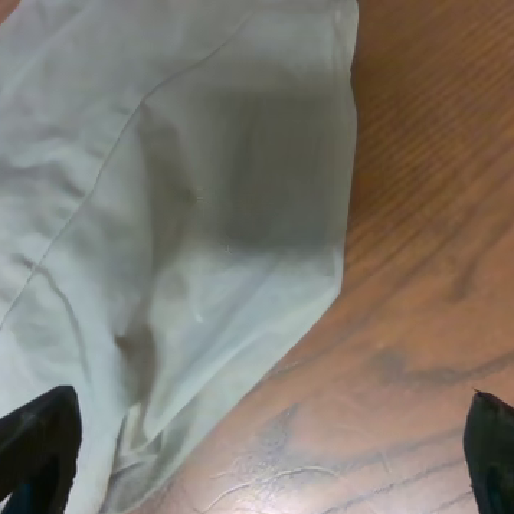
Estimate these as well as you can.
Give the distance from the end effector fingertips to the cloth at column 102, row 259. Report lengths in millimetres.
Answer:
192 millimetres
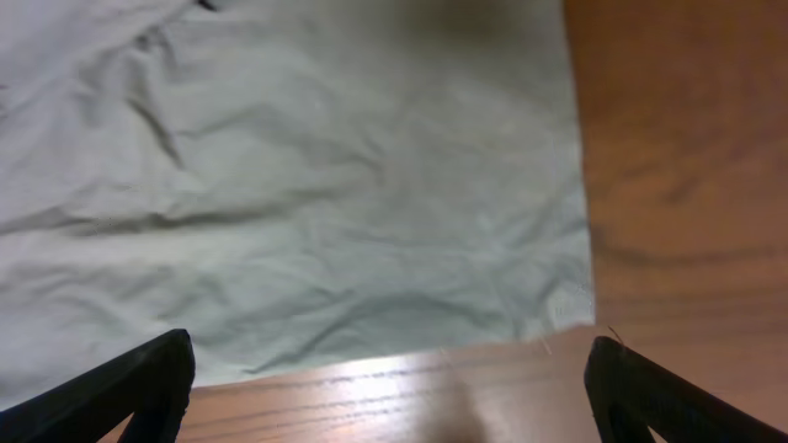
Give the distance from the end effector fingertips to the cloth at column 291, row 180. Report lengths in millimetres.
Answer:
193 millimetres
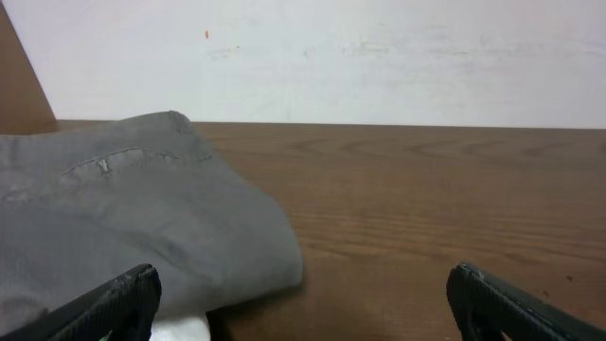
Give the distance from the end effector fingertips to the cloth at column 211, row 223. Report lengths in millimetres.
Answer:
135 millimetres
